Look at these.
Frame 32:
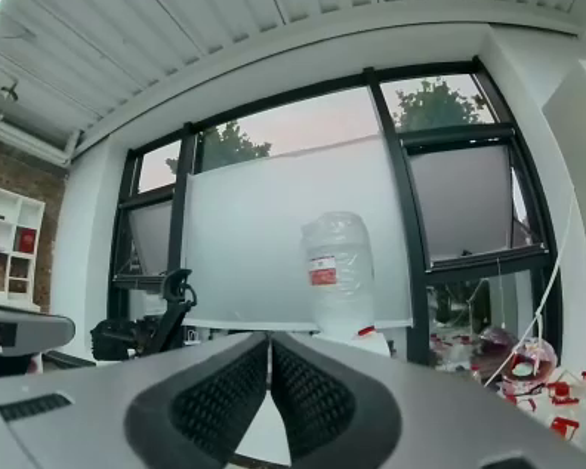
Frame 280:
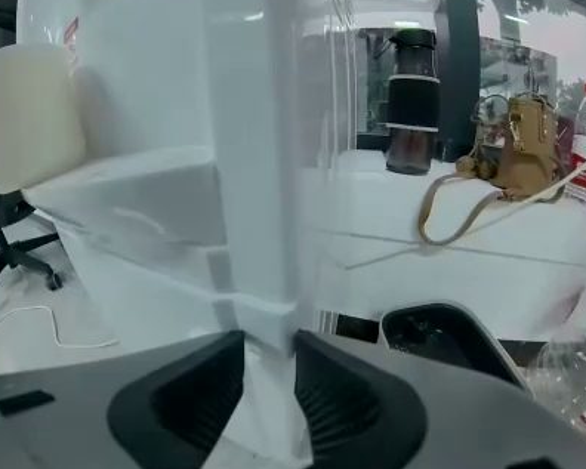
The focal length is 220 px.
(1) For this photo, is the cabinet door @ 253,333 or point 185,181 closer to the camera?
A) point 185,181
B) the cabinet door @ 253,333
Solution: A)
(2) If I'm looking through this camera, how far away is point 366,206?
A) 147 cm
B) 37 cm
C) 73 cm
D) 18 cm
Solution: B)
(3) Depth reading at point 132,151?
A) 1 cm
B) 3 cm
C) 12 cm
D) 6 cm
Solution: C)
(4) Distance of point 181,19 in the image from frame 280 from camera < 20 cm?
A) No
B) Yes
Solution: B)
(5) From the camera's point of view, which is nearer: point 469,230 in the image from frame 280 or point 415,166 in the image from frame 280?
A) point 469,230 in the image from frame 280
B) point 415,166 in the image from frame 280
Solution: A)
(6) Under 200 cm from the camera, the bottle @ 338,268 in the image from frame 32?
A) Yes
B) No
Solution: A)
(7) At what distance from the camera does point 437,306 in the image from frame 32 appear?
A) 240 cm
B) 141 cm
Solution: B)
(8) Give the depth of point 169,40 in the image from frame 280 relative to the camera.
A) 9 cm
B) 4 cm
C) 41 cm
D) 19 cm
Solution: A)
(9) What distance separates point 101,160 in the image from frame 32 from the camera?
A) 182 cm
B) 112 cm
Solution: A)
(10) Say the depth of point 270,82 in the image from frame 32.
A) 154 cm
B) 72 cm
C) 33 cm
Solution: A)
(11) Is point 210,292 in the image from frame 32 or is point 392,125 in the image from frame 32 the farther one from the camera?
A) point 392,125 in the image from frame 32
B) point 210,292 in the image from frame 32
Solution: B)
